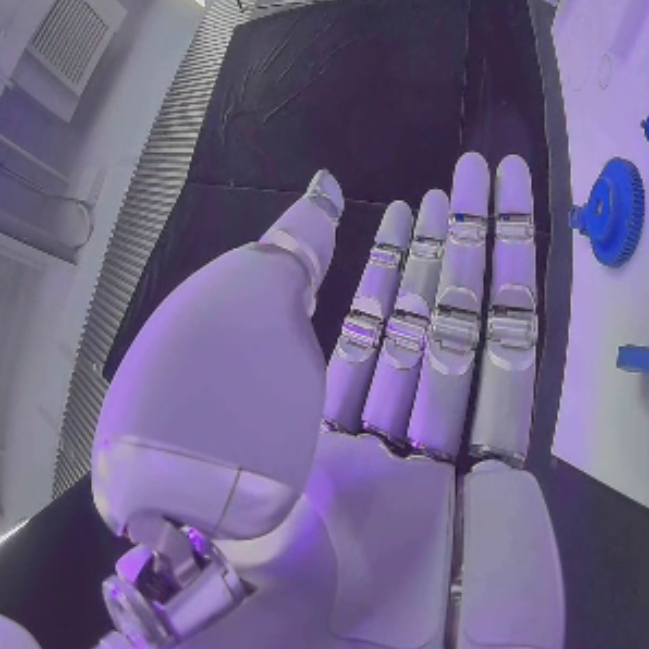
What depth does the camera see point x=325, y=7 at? 36.8 inches
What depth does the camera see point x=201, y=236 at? 38.9 inches
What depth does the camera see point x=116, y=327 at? 46.4 inches
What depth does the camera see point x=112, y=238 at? 52.5 inches
